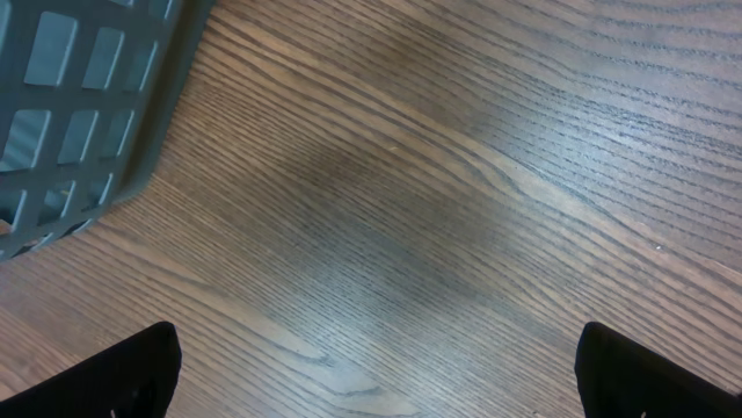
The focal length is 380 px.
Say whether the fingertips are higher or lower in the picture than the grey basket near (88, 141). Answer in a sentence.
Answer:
The fingertips are lower in the picture.
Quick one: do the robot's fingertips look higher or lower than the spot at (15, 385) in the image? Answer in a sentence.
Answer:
In the image, the robot's fingertips appear higher than the spot at (15, 385).
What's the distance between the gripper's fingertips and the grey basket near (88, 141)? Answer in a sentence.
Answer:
The separation between the fingertips and the grey basket near (88, 141) measures 6.3 inches.
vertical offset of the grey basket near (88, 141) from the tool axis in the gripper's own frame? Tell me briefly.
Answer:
Move 1.0 inches up.
